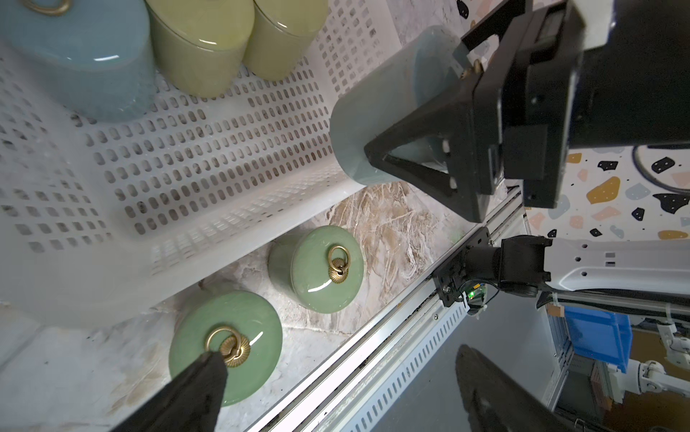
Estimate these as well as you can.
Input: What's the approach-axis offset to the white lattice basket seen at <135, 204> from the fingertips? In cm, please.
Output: 14.2
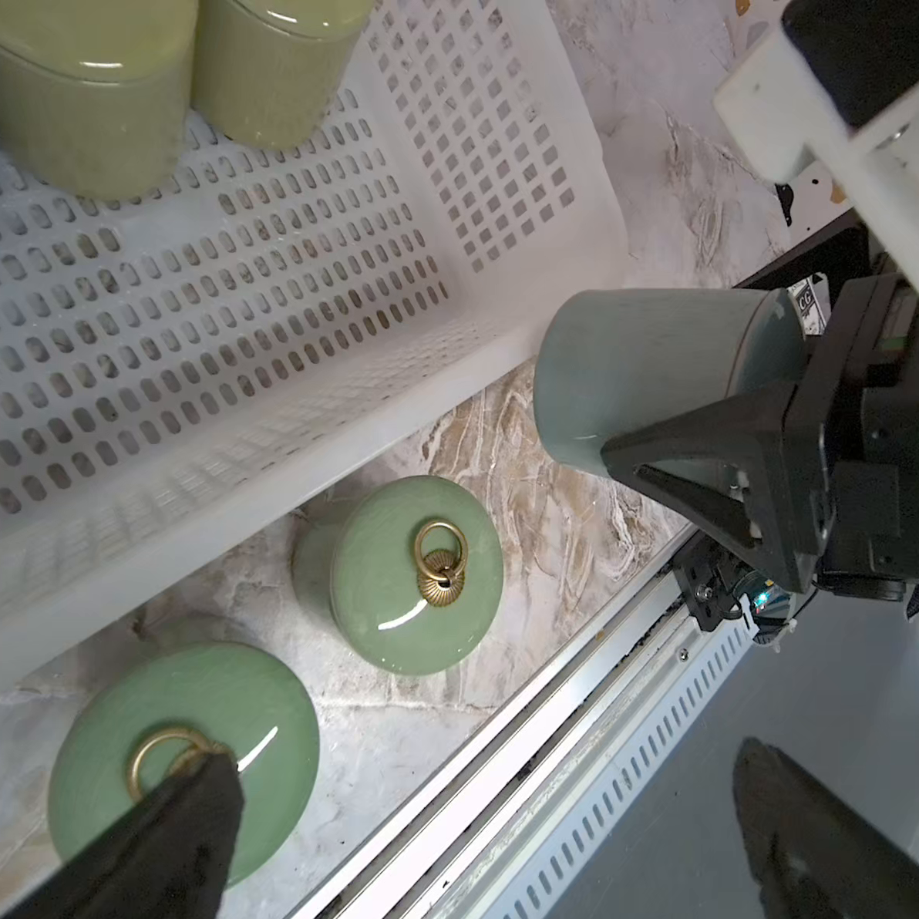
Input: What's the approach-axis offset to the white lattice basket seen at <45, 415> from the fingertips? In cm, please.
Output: 14.5
